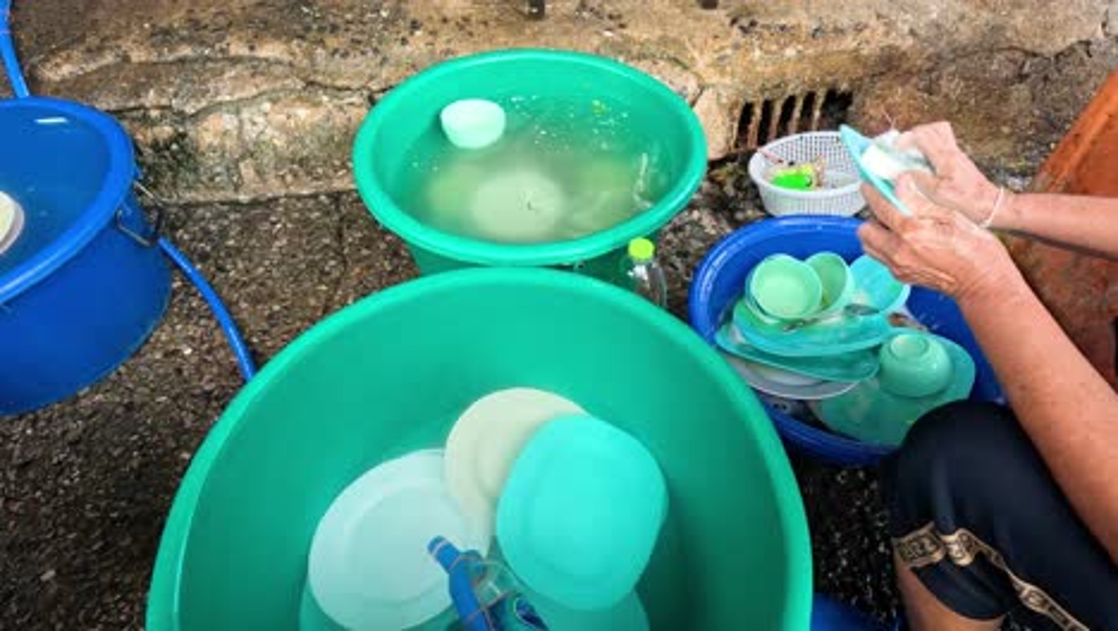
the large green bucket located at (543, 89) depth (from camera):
5.8 ft
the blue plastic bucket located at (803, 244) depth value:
5.9 ft
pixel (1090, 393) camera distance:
3.7 ft
